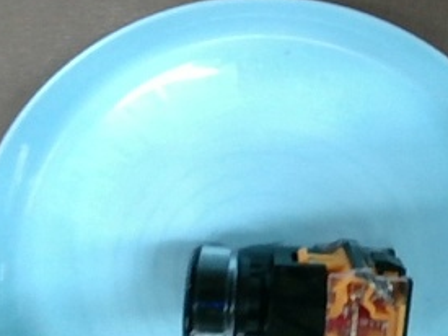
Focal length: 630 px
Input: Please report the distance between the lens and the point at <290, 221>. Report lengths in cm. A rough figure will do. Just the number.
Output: 20
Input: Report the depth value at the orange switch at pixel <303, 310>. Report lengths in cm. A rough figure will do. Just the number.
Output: 18
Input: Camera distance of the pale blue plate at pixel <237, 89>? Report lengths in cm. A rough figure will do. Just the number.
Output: 19
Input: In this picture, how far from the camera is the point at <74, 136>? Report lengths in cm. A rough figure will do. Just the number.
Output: 20
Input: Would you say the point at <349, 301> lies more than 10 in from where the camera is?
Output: no
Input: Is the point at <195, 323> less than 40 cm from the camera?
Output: yes
